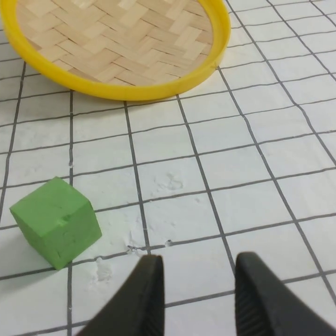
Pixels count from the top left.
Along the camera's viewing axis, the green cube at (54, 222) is 24.1 cm out.
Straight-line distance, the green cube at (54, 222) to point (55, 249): 1.8 cm.
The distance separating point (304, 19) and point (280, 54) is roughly 8.2 cm.
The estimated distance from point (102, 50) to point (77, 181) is 15.7 cm.
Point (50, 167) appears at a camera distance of 32.7 cm.
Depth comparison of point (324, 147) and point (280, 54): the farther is point (280, 54).
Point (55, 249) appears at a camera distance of 24.7 cm.
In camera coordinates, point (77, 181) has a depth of 31.3 cm.
